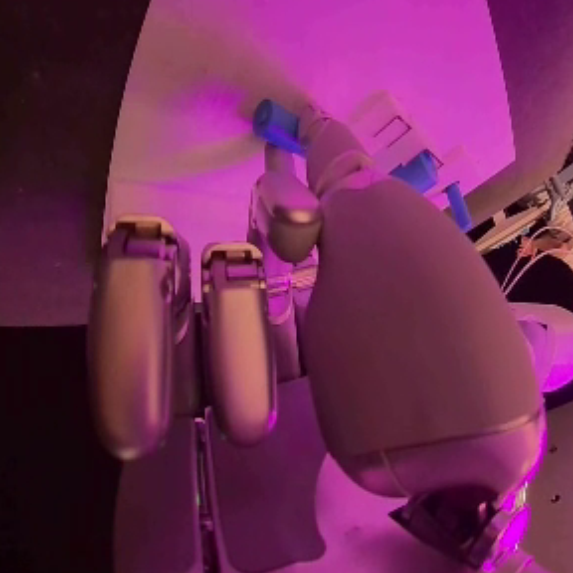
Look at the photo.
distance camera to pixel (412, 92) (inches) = 5
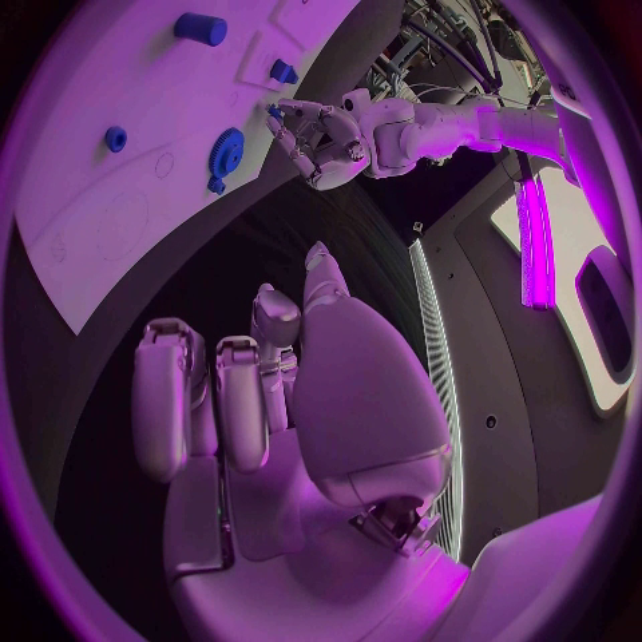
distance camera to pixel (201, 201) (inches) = 8
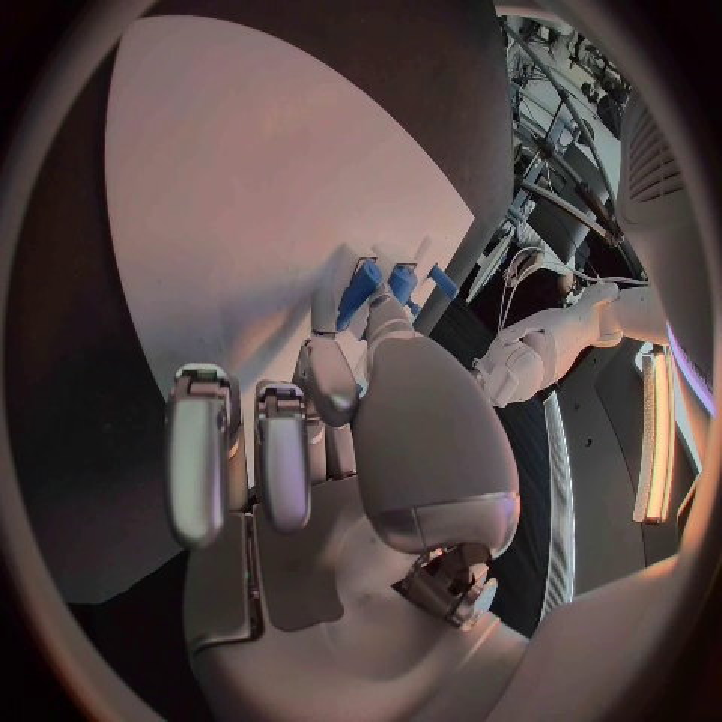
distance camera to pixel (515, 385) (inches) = 11
